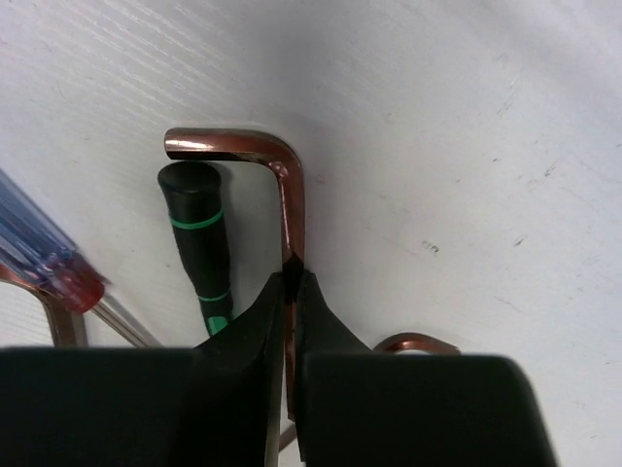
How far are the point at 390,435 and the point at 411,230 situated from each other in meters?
0.107

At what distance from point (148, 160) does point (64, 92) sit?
0.027 m

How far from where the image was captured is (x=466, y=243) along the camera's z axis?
0.444ft

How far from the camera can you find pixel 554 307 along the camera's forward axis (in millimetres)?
157

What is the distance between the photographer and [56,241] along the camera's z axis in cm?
13.2

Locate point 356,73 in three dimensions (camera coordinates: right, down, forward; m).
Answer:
(0.012, -0.044, 0.099)

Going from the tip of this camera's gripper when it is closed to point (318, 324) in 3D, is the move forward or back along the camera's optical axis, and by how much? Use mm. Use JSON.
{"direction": "back", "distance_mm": 56}

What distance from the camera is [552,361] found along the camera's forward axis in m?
0.180

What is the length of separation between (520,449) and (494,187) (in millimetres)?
107

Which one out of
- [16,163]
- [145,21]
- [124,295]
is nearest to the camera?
[145,21]

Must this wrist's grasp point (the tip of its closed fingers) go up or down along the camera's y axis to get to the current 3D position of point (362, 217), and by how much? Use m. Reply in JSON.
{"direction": "up", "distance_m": 0.024}

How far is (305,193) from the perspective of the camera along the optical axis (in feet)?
0.400

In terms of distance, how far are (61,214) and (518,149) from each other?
5.82 inches

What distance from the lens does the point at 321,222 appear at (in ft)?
0.424

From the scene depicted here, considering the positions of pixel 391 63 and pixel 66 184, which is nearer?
pixel 391 63

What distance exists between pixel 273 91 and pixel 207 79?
0.018 metres

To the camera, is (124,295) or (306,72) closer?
(306,72)

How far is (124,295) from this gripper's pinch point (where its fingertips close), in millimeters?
68

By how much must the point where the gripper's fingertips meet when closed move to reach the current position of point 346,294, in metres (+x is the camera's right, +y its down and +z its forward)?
(0.020, 0.005, 0.001)

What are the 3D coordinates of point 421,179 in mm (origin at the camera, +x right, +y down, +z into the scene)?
(34, -19, 119)

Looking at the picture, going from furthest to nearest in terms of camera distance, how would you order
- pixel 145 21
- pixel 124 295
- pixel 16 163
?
pixel 124 295 → pixel 16 163 → pixel 145 21

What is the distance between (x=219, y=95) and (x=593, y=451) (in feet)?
0.986

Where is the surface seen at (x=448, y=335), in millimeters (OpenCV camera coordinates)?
(61, 42, 167)

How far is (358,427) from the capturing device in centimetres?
3.0

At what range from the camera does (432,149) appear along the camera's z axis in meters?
0.113

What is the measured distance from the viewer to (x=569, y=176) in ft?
0.389

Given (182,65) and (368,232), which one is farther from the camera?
(368,232)
